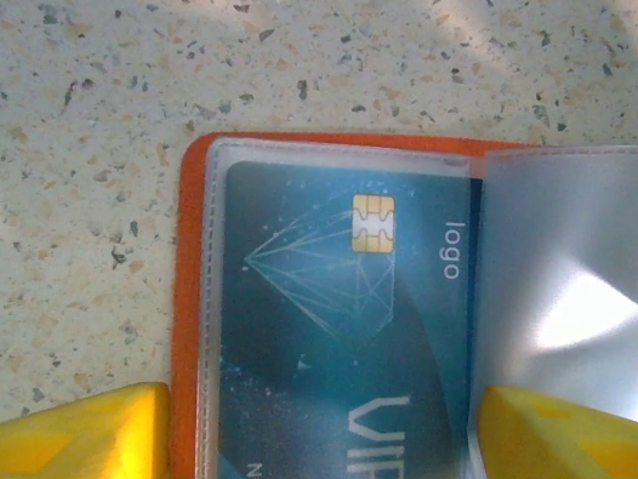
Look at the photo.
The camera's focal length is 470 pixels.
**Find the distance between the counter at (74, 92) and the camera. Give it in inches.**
Seen from the camera, the counter at (74, 92) lies at a depth of 3.8 inches.

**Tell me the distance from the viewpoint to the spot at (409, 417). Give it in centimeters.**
The spot at (409, 417) appears at a camera distance of 9.0 centimeters.

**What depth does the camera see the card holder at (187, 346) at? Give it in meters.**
In this image, the depth of the card holder at (187, 346) is roughly 0.093 meters.

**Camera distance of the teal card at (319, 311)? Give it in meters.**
Along the camera's viewing axis, the teal card at (319, 311) is 0.089 meters out.

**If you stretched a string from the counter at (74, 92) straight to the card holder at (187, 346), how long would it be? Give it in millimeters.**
A straight line from the counter at (74, 92) to the card holder at (187, 346) would be 57 millimeters long.

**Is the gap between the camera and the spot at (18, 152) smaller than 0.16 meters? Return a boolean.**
true

